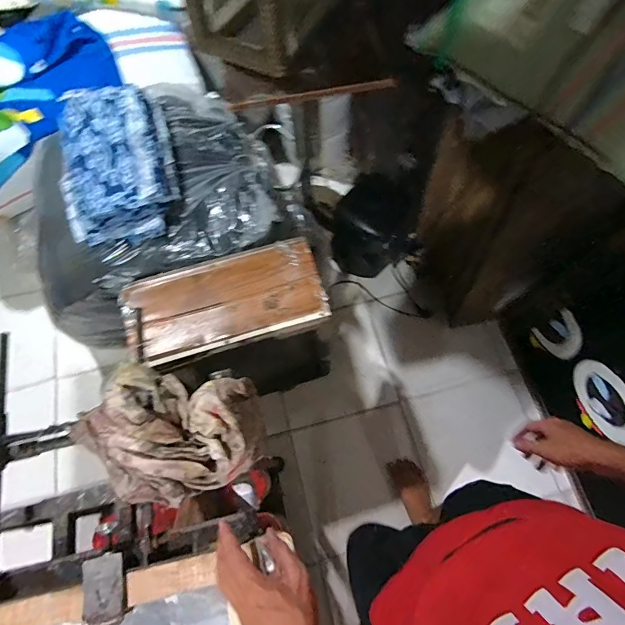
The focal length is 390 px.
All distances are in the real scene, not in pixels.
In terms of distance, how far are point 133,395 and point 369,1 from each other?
43.51 inches

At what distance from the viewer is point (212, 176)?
1.062 m

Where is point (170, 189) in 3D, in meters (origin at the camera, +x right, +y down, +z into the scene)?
(-0.361, -0.311, 0.994)

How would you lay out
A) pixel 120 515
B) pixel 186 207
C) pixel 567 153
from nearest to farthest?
pixel 120 515
pixel 567 153
pixel 186 207

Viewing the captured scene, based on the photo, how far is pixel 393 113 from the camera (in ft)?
3.955

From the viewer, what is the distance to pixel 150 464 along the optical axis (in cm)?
57.6

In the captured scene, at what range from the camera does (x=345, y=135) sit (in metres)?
1.643

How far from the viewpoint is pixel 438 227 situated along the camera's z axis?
135.9 centimetres

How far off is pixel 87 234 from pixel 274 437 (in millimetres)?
838

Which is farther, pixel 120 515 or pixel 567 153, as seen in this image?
pixel 567 153

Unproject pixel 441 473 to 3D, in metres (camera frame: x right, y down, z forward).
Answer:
(0.430, 0.538, 1.312)

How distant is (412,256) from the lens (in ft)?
4.902

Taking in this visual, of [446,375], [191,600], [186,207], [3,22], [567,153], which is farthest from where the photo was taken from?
[3,22]

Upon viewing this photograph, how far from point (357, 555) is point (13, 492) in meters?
1.187

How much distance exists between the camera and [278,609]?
411 millimetres

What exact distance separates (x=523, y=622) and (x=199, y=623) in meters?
0.461

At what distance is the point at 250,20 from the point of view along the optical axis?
0.866 metres

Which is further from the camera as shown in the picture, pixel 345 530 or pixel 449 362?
pixel 449 362

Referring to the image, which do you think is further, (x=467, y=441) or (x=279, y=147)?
(x=279, y=147)

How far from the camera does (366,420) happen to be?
1397 mm

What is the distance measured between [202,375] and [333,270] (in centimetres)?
64.4

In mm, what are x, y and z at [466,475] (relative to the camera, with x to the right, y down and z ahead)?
(502, 530, 1280)

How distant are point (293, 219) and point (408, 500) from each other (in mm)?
986
